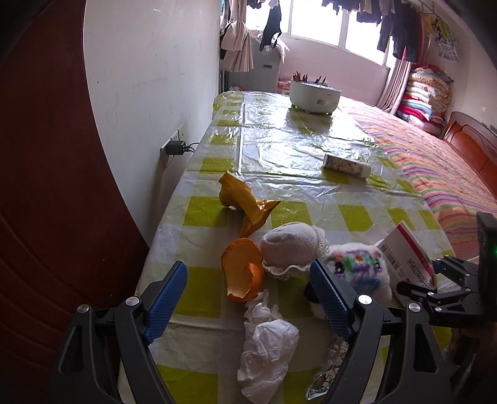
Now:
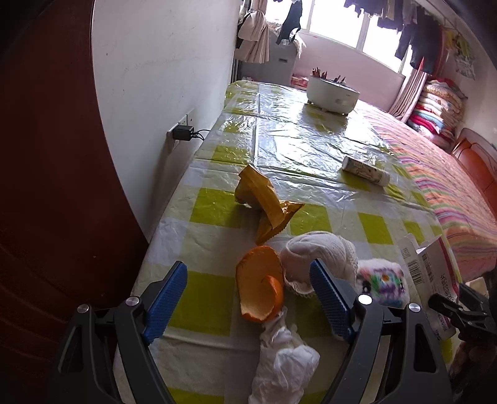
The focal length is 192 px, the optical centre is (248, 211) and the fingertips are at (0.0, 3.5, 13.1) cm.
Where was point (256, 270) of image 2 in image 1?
[238, 259]
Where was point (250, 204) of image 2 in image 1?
[234, 206]
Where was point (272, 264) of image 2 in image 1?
[252, 253]
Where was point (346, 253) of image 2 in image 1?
[316, 238]
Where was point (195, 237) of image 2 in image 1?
[188, 237]
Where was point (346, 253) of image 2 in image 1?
[317, 238]
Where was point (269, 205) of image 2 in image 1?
[247, 205]
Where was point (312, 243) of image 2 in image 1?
[283, 232]
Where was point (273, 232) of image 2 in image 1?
[254, 228]
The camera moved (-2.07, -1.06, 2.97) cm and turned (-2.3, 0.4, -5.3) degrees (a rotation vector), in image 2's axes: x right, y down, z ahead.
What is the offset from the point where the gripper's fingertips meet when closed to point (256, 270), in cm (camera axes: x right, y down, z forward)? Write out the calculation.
Match in image 1: (238, 259)
Lens distortion: small
Corrected for the turn = (238, 259) rotated by (2.3, -0.4, 5.3) degrees = (233, 250)
Disparity in x = 233 - 256 = -23 px
Pixels from centre = 233 - 248 = -15 px
Depth = (focal length * move right - pixels from centre * move ahead) / disparity = (192 * (-2.07) - (-15) * 2.97) / (-23) = (-397.44 - (-44.55)) / (-23) = -352.89 / (-23) = 15.3 cm
Right of the camera ~ 0.6 cm
Down from the camera ~ 4.9 cm
Offset = (right, down, depth) - fingertips = (0.6, 4.9, 15.3) - (0.0, 3.5, 13.1) = (0.6, 1.4, 2.2) cm
Between the fingers? no
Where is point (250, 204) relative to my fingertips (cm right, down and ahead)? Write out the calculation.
Match in image 1: (234, 206)
Lens distortion: small
Corrected for the turn = (234, 206) rotated by (2.3, -0.4, 5.3) degrees = (234, 197)
Disparity in x = 234 - 250 = -16 px
Pixels from centre = 234 - 248 = -14 px
Depth = (focal length * move right - pixels from centre * move ahead) / disparity = (192 * (-2.07) - (-14) * 2.97) / (-16) = (-397.44 - (-41.58)) / (-16) = -355.86 / (-16) = 22.2 cm
Right of the camera = (x - centre x) * depth / focal length = (250 - 248) * 22.2 / 192 = 0.2 cm
Down from the camera = (y - centre y) * depth / focal length = (204 - 211) * 22.2 / 192 = -0.8 cm
Offset = (right, down, depth) - fingertips = (0.2, -0.8, 22.2) - (0.0, 3.5, 13.1) = (0.2, -4.3, 9.1) cm
Between the fingers? no
